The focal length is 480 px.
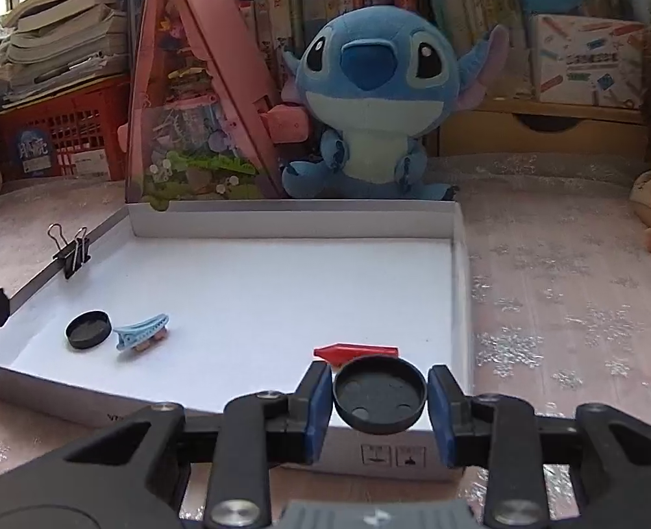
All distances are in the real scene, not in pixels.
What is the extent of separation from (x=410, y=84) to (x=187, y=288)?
24.3 centimetres

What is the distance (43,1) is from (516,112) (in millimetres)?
607

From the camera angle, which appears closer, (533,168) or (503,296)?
(503,296)

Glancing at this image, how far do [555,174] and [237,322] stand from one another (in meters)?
0.35

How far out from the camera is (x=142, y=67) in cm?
42.5

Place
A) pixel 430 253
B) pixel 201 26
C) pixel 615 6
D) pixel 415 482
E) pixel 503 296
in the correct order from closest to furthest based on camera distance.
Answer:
pixel 415 482, pixel 503 296, pixel 430 253, pixel 201 26, pixel 615 6

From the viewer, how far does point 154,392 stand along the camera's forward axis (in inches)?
10.12

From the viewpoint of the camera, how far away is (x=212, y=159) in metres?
0.47

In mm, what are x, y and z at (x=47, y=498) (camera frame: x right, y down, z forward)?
(-41, 33, 56)

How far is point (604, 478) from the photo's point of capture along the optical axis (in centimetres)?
6.1

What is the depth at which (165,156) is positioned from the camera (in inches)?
19.01

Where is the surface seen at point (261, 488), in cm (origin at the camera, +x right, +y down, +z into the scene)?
(-1.0, 3.3, 6.5)

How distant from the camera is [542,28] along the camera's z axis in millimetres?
423

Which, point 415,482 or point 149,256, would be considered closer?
point 415,482

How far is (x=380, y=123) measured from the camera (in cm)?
40.5

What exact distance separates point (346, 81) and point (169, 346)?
0.26m

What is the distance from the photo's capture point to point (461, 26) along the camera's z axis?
0.49 m

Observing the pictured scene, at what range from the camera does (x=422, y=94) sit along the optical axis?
1.274ft

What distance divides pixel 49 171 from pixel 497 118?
2.015ft

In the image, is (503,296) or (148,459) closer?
(148,459)

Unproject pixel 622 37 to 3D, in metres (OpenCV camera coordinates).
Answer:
(0.307, -0.241, 0.399)

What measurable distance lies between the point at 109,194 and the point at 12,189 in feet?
0.72

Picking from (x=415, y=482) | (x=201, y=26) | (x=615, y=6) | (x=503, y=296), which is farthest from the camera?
(x=615, y=6)
